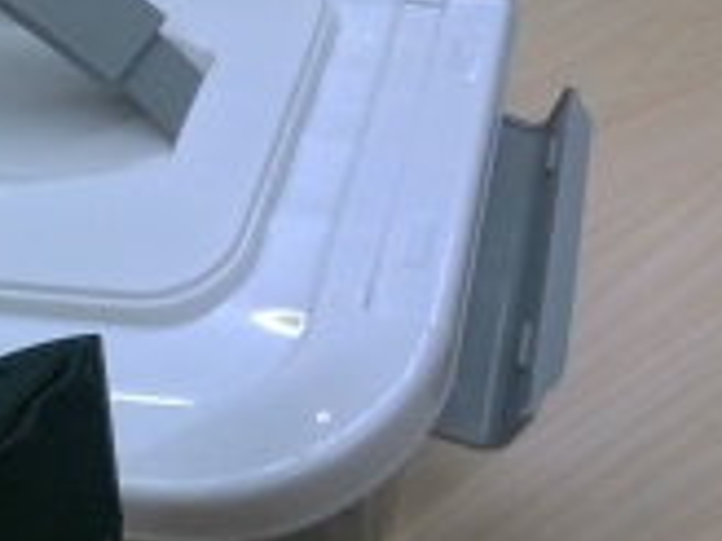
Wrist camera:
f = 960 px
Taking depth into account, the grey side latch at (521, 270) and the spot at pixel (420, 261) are 3.8 centimeters apart.
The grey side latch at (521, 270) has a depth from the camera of 19.8 centimeters.
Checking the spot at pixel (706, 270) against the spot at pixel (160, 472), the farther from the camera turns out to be the spot at pixel (706, 270).
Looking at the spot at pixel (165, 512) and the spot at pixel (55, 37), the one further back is the spot at pixel (55, 37).
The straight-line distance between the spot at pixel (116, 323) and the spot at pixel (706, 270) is 22.6 centimeters.
